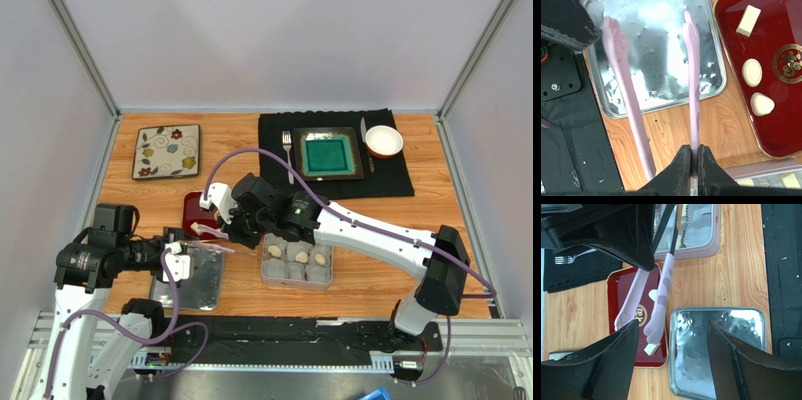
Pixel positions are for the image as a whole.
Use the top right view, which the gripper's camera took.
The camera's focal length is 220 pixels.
Input: The chocolate at pixel 752,72 — real length?
Output: Approx. 3.8 centimetres
Input: How wide do my fingers need to spread to hold the chocolate at pixel 752,72?
Output: Approx. 2.7 centimetres
Input: The chocolate at pixel 752,72 — depth?
Output: Approx. 30.4 centimetres
